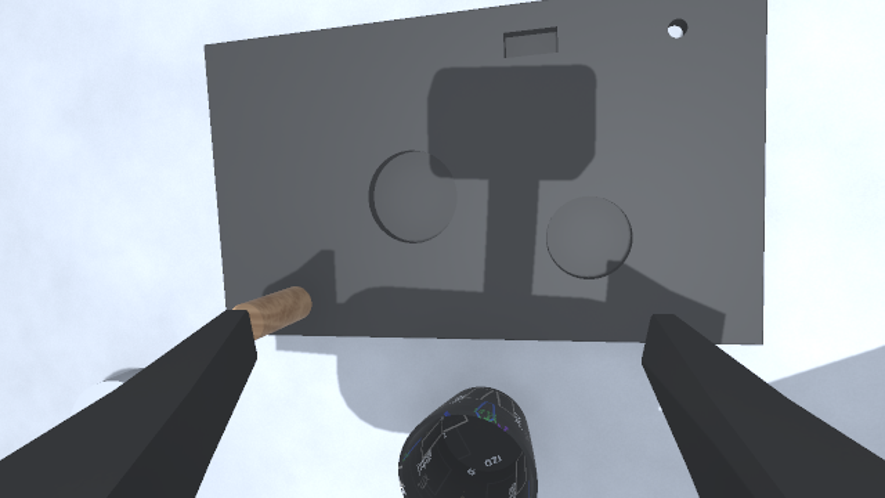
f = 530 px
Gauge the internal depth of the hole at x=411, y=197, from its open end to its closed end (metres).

0.006 m

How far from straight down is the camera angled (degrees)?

15 deg

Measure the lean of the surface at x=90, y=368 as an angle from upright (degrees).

90 deg

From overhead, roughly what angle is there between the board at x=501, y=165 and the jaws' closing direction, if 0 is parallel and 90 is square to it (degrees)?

3 deg

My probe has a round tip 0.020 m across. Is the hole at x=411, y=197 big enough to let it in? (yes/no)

Yes

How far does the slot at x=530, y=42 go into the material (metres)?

0.006 m

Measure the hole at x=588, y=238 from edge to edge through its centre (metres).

0.032 m

